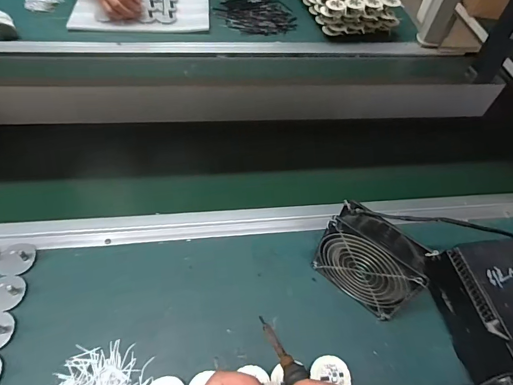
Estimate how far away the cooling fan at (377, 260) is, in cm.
42.3
